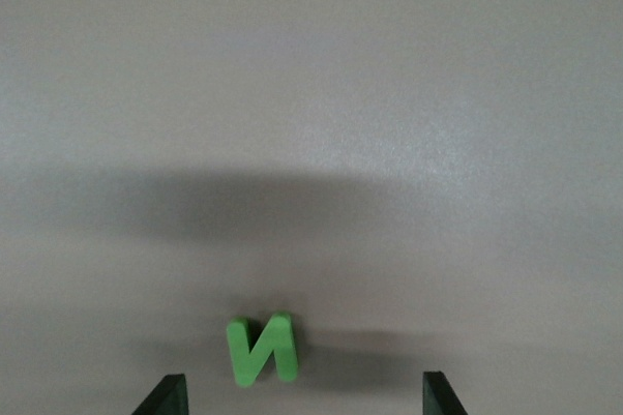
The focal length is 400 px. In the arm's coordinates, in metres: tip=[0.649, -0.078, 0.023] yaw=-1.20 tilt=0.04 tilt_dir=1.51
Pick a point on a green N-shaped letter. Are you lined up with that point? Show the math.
Green N-shaped letter: at (248, 360)
Going straight down, the gripper lands at: (311, 352)
Gap right in the picture ~ -0.028 m
Gap up in the picture ~ -0.001 m
Picture right, in the arm's axes = (cos(yaw), sin(yaw)) = (cos(-1.20), sin(-1.20)) = (0.362, -0.932)
Picture up, in the arm's axes = (-sin(yaw), cos(yaw)) = (0.932, 0.362)
Move = gap right * picture right + gap up * picture up = -0.028 * (0.362, -0.932) + (-0.001) * (0.932, 0.362) = (-0.011, 0.026) m
Target = tip + move = (0.649, -0.078) + (-0.011, 0.026) = (0.638, -0.052) m
Length of the move = sqrt((-0.011)**2 + 0.026**2) = 0.028 m
Lined up (within 0.02 m)? 0.028 >= 0.02, so no
